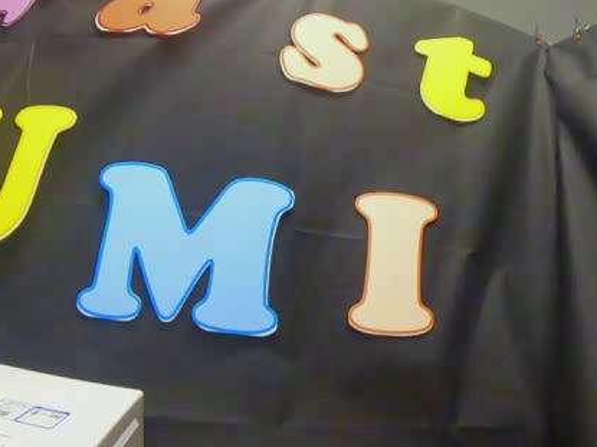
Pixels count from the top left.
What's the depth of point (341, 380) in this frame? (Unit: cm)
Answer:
74.4 centimetres.
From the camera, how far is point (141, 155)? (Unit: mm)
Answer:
806 millimetres.
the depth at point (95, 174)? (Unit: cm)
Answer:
78.3 centimetres.
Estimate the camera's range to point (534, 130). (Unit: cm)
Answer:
94.4 centimetres.
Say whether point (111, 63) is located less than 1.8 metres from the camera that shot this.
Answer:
Yes.
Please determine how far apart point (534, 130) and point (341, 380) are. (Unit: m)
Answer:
0.754 metres.
